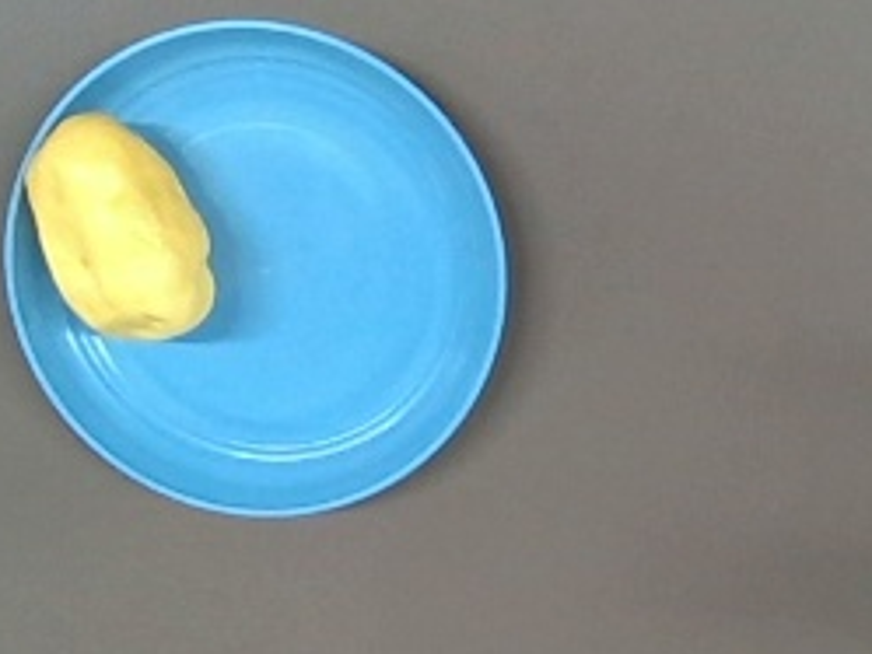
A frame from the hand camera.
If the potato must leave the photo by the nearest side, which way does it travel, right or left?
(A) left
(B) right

A

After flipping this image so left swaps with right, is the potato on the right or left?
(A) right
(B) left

A

